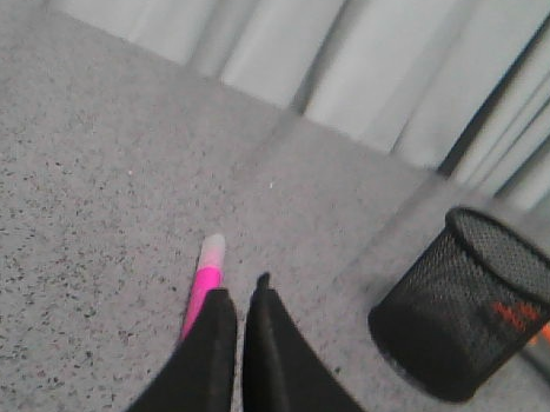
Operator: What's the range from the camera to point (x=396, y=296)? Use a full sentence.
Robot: Seen from the camera, point (x=396, y=296) lies at a depth of 388 mm.
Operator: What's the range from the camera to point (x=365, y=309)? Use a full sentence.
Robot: Seen from the camera, point (x=365, y=309) lies at a depth of 418 mm.
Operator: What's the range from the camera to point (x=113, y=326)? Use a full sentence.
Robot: Seen from the camera, point (x=113, y=326) lies at a depth of 289 mm.
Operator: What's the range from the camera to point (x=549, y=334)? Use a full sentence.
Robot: Seen from the camera, point (x=549, y=334) lies at a depth of 526 mm.
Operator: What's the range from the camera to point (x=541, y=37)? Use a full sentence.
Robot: Seen from the camera, point (x=541, y=37) lies at a depth of 713 mm.
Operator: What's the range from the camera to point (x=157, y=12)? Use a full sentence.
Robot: Seen from the camera, point (x=157, y=12) lies at a depth of 571 mm.
